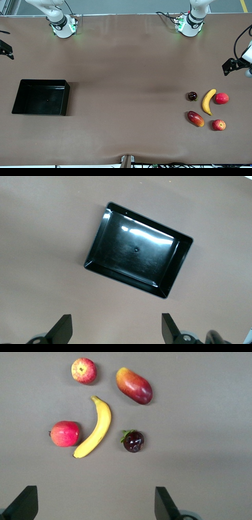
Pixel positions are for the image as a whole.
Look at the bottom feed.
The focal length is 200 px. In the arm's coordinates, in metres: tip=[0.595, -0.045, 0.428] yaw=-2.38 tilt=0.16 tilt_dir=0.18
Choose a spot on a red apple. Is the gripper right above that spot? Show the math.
Red apple: at (83, 370)
Going straight down, the gripper lands at: (123, 443)
Gap right in the image ≈ -0.101 m
Gap up in the image ≈ 0.200 m
Image right, in the arm's axes = (cos(yaw), sin(yaw)) = (cos(-2.38), sin(-2.38)) = (-0.724, -0.690)
Image up, in the arm's axes = (-sin(yaw), cos(yaw)) = (0.690, -0.724)
Move = gap right × image right + gap up × image up = -0.101 × (-0.724, -0.690) + 0.200 × (0.690, -0.724) = (0.211, -0.075) m
Goal = tip + move = (0.595, -0.045) + (0.211, -0.075) = (0.806, -0.120) m
Distance to move = √(0.211² + (-0.075)²) = 0.224 m
Lined up (within 0.02 m)? 0.224 ≥ 0.02, so no
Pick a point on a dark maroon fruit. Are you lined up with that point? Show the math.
Dark maroon fruit: at (132, 441)
Going straight down, the gripper lands at: (123, 443)
Gap right in the image ≈ 0.025 m
Gap up in the image ≈ 0.006 m
Image right, in the arm's axes = (cos(yaw), sin(yaw)) = (cos(-2.38), sin(-2.38)) = (-0.724, -0.690)
Image up, in the arm's axes = (-sin(yaw), cos(yaw)) = (0.690, -0.724)
Move = gap right × image right + gap up × image up = 0.025 × (-0.724, -0.690) + 0.006 × (0.690, -0.724) = (-0.014, -0.022) m
Goal = tip + move = (0.595, -0.045) + (-0.014, -0.022) = (0.581, -0.067) m
Distance to move = √((-0.014)² + (-0.022)²) = 0.026 m
Lined up (within 0.02 m)? 0.026 ≥ 0.02, so no
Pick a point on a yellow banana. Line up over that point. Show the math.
Yellow banana: at (97, 429)
Going straight down, the gripper lands at: (123, 443)
Gap right in the image ≈ -0.075 m
Gap up in the image ≈ 0.040 m
Image right, in the arm's axes = (cos(yaw), sin(yaw)) = (cos(-2.38), sin(-2.38)) = (-0.724, -0.690)
Image up, in the arm's axes = (-sin(yaw), cos(yaw)) = (0.690, -0.724)
Move = gap right × image right + gap up × image up = -0.075 × (-0.724, -0.690) + 0.040 × (0.690, -0.724) = (0.082, 0.023) m
Goal = tip + move = (0.595, -0.045) + (0.082, 0.023) = (0.677, -0.022) m
Distance to move = √(0.082² + 0.023²) = 0.085 m
Lined up before moving (within 0.02 m)? 0.085 ≥ 0.02, so no
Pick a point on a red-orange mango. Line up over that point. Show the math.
Red-orange mango: at (134, 385)
Going straight down, the gripper lands at: (123, 443)
Gap right in the image ≈ 0.032 m
Gap up in the image ≈ 0.156 m
Image right, in the arm's axes = (cos(yaw), sin(yaw)) = (cos(-2.38), sin(-2.38)) = (-0.724, -0.690)
Image up, in the arm's axes = (-sin(yaw), cos(yaw)) = (0.690, -0.724)
Move = gap right × image right + gap up × image up = 0.032 × (-0.724, -0.690) + 0.156 × (0.690, -0.724) = (0.084, -0.135) m
Goal = tip + move = (0.595, -0.045) + (0.084, -0.135) = (0.679, -0.180) m
Distance to move = √(0.084² + (-0.135)²) = 0.159 m
Lined up before moving (within 0.02 m)? 0.159 ≥ 0.02, so no
